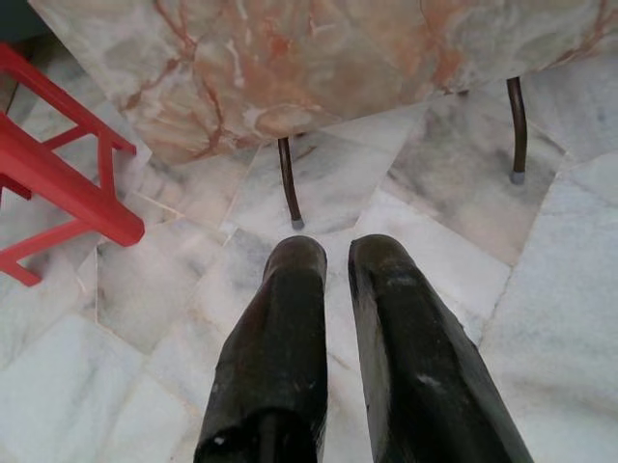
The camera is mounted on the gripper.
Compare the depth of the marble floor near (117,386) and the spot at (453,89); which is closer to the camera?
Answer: spot at (453,89)
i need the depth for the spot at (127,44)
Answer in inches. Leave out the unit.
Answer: 20.4
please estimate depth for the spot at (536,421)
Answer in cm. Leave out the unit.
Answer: 61.7
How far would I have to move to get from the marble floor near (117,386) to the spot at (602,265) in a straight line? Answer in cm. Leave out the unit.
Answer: 97.9
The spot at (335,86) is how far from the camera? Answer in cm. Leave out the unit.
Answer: 61.3
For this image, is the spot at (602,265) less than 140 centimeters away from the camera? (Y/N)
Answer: Y
